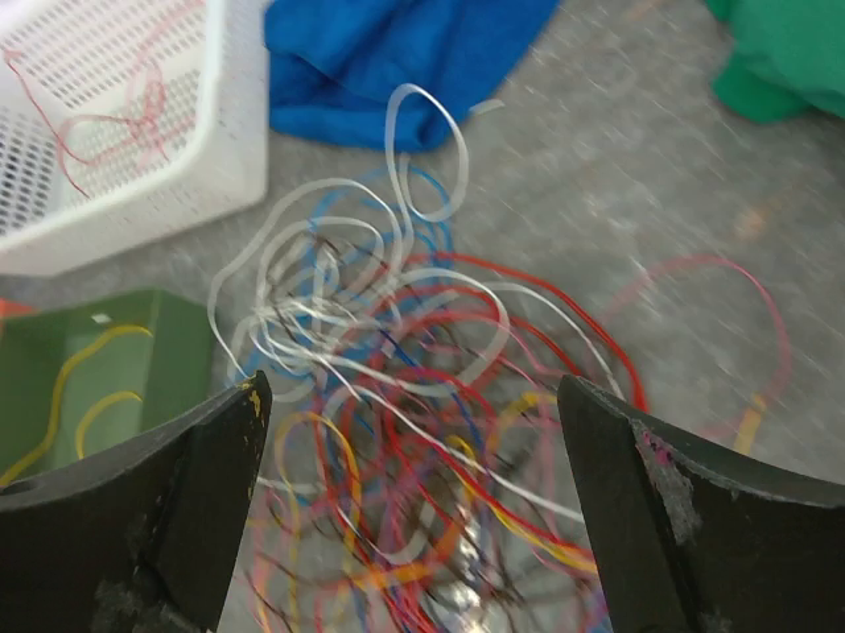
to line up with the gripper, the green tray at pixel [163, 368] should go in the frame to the right.
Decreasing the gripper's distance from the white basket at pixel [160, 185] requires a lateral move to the left.
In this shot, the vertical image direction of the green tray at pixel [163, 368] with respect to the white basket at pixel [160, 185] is down.
